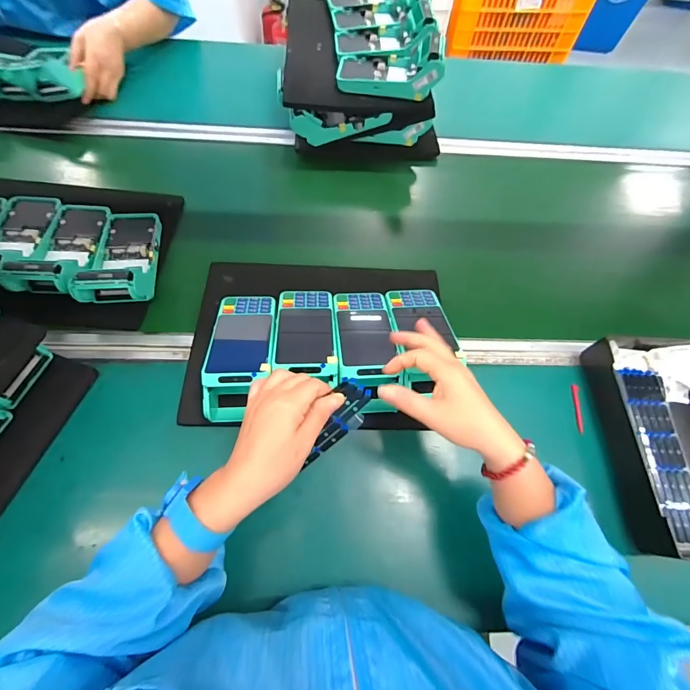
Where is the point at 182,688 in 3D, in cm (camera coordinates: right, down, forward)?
(-10.2, 21.6, 22.8)

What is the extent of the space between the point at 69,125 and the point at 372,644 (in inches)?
35.69

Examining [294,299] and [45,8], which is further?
[45,8]

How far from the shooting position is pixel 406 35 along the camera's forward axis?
625mm

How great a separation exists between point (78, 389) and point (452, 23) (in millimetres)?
1588

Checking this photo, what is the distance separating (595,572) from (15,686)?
412mm

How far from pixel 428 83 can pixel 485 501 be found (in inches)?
23.81

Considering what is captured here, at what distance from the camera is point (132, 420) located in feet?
1.547

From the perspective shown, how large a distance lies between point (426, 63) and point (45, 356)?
0.669 metres

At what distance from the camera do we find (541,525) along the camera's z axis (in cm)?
29.7

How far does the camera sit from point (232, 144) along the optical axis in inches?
29.08

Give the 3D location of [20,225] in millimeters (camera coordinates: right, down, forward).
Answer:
(-482, -178, 539)

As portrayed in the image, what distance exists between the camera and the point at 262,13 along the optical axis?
1.452 metres

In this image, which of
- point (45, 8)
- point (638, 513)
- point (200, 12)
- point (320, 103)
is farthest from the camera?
point (200, 12)

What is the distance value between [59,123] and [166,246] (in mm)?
365

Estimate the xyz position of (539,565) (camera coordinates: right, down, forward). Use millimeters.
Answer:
(158, 179, 295)

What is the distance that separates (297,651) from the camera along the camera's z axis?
0.797 feet

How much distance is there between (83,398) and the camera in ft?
1.454

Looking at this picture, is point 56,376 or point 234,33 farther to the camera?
point 234,33

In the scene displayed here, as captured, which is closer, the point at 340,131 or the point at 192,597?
the point at 192,597

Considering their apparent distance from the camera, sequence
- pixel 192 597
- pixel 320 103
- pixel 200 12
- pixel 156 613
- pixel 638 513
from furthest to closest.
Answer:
1. pixel 200 12
2. pixel 320 103
3. pixel 638 513
4. pixel 192 597
5. pixel 156 613

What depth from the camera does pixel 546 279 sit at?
77.7 centimetres

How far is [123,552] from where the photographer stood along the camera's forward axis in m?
0.270
